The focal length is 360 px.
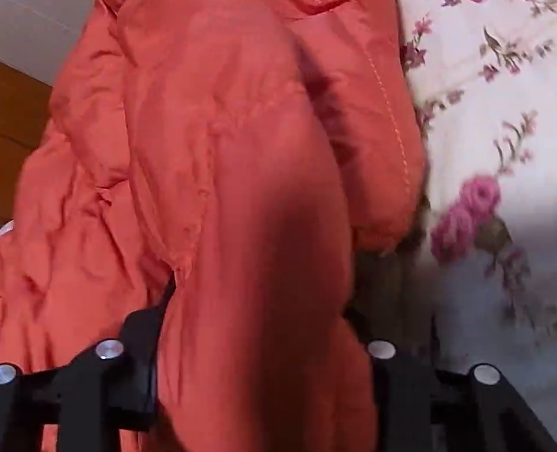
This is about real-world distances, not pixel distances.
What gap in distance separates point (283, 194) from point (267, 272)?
1.7cm

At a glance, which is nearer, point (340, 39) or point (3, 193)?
point (340, 39)

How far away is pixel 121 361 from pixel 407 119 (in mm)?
113

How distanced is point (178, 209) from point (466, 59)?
4.94 inches

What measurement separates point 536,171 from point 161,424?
0.123 metres

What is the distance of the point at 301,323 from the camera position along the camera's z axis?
0.070 metres

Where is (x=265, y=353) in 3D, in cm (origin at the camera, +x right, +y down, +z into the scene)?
(-0.2, 2.4, 6.7)

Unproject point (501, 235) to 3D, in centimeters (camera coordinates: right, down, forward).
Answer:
(6.9, 0.4, 9.7)

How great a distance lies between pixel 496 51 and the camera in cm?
11.3

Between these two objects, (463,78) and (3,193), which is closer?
(463,78)

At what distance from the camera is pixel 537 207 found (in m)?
0.090

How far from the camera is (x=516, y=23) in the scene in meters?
0.106

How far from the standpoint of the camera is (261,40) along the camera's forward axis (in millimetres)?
91

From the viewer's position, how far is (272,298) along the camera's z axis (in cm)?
7.0

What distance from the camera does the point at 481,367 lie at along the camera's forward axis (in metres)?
0.074

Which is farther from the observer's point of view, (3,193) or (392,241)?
(3,193)

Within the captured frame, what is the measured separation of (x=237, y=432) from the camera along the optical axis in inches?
2.39

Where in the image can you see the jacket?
[230, 152]
